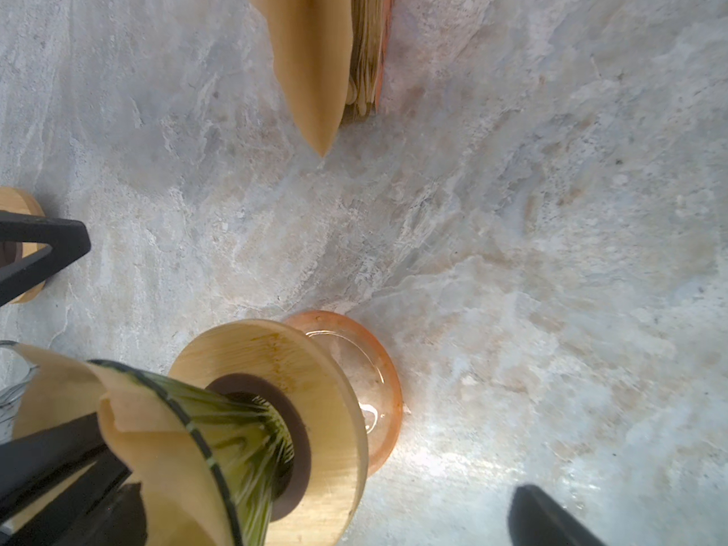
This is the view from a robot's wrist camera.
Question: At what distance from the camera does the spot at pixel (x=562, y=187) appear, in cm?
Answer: Depth: 21.0 centimetres.

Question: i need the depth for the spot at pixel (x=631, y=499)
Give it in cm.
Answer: I'd say 20.3 centimetres.

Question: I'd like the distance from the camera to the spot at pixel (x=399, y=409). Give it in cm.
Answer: 23.9 centimetres or so.

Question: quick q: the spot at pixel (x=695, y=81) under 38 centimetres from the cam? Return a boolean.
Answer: true

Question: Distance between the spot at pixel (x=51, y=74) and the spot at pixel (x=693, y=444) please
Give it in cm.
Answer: That's roughly 52.6 centimetres.

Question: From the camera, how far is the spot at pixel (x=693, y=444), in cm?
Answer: Somewhere near 19.6 centimetres.

